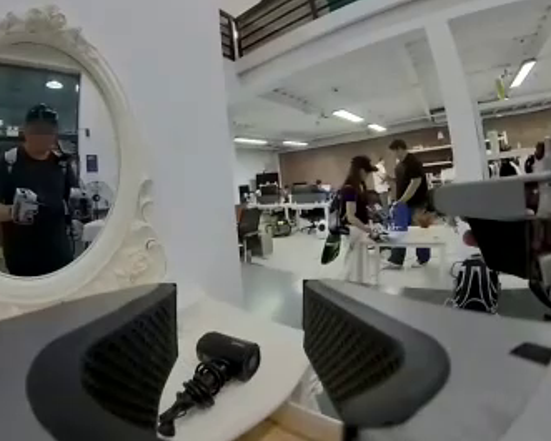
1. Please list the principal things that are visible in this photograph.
The photograph shows a black hair dryer with a coiled cord, an ornate white-framed mirror, two gripper jaws, a backpack, several people, tables, and ceiling lights.
2. Which is more close to camera, the hair dryer at (208, 370) or the point at (127, 50)? Use a full sentence.
In this photo, of the hair dryer at (208, 370) and the point at (127, 50), the one closer to the camera is the hair dryer at (208, 370).
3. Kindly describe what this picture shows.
The picture shows a wrist-level view of two dark gripper jaws in front of a black hair dryer on a white surface, with an ornate mirror on the left and people standing around a white table in a large workspace beyond.
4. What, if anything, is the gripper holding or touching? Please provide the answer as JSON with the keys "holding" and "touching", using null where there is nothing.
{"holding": null, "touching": null}
